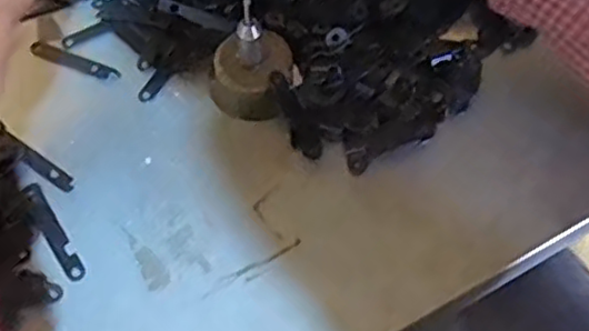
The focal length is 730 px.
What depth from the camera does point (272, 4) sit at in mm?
397

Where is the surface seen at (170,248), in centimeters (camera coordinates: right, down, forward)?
(-5.9, 3.9, 34.7)

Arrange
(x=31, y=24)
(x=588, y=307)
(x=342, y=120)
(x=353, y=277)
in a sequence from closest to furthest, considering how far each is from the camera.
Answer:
(x=353, y=277)
(x=342, y=120)
(x=31, y=24)
(x=588, y=307)

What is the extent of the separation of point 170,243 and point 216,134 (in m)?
0.063

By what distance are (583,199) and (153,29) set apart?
0.237m

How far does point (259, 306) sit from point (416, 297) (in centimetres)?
7.1

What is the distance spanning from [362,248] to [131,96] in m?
0.147

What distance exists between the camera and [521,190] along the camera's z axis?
0.352 meters

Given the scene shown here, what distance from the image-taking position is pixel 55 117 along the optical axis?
15.01 inches

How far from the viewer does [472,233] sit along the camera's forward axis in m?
0.345

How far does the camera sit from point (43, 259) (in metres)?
0.341

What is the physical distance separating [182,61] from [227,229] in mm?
101

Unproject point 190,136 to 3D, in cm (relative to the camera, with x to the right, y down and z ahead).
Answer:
(-5.4, -1.5, 37.7)

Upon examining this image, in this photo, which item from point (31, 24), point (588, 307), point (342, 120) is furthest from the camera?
point (588, 307)

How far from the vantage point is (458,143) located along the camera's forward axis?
365mm

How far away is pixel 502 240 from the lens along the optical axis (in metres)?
0.343

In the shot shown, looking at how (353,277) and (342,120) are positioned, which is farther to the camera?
(342,120)

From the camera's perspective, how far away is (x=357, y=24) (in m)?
0.390

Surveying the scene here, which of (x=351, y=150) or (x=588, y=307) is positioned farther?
(x=588, y=307)

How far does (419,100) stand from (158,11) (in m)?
0.150

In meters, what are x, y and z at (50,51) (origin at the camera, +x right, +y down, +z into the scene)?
(-0.134, -0.062, 0.398)

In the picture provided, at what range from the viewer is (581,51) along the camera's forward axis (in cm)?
31.6

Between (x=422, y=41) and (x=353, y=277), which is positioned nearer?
(x=353, y=277)
